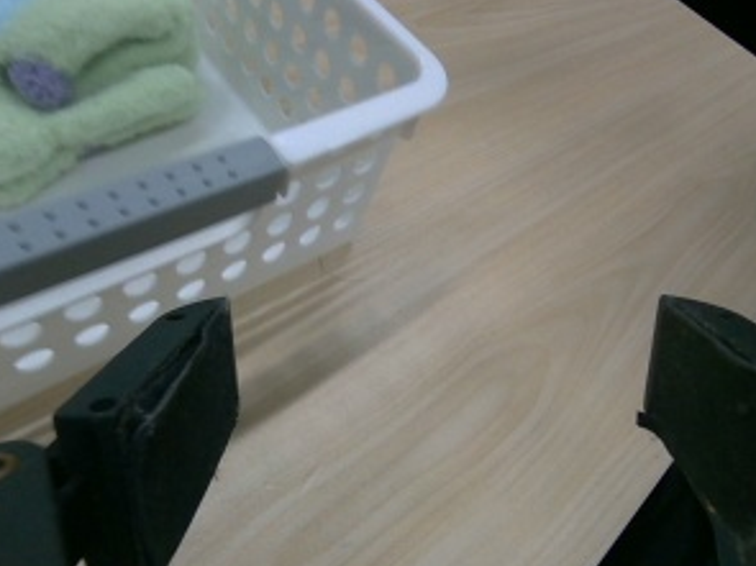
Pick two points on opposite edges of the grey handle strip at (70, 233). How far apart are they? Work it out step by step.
Real span: about 1.4 cm
Edge pixels: (60, 202), (83, 272)
Span in the image = sqrt((83 - 60)^2 + (272 - 202)^2) = 74 px
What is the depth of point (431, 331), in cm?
21.3
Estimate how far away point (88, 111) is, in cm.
18.6
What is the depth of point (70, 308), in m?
0.137
